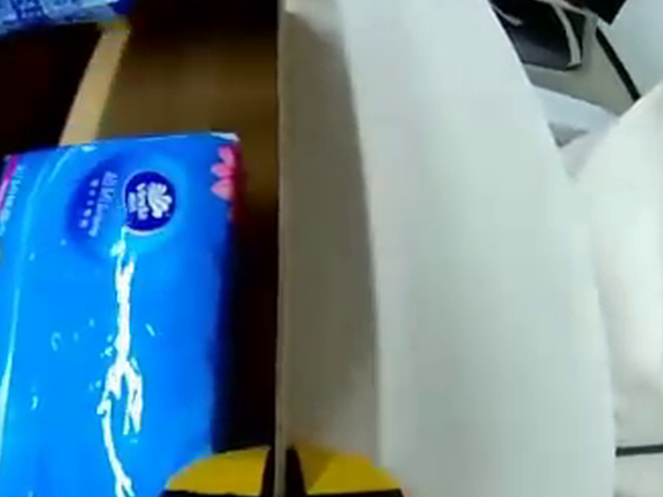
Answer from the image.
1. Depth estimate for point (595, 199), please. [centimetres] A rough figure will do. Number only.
22
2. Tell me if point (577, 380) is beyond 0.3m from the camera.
no
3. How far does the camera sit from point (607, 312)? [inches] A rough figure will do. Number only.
7
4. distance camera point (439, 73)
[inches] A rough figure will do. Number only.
10
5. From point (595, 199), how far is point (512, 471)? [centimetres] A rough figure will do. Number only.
16
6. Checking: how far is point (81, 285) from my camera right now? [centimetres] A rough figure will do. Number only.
11
